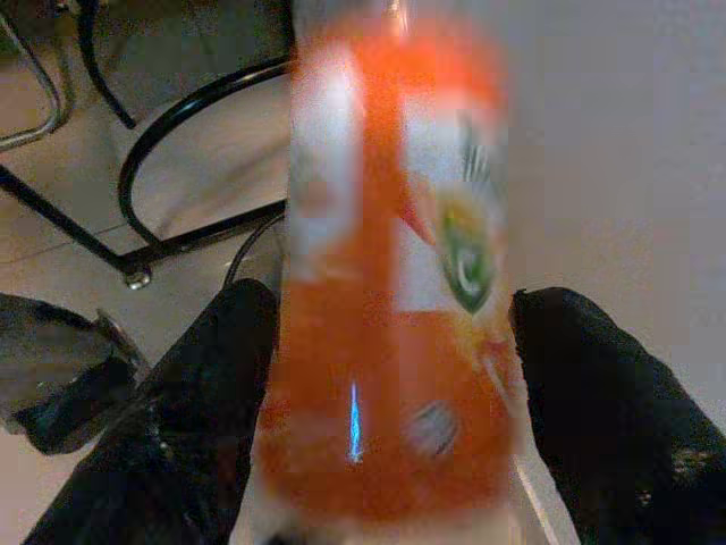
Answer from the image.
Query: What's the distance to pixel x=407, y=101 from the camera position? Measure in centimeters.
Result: 10.1
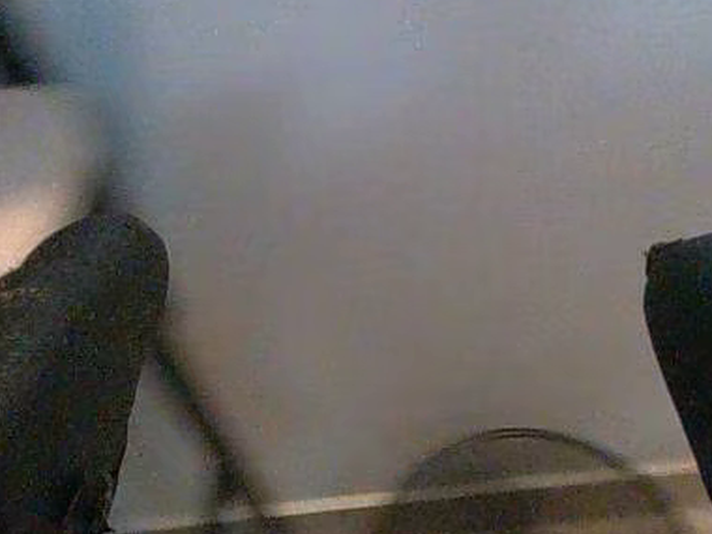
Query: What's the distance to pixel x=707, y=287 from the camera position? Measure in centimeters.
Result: 8.7
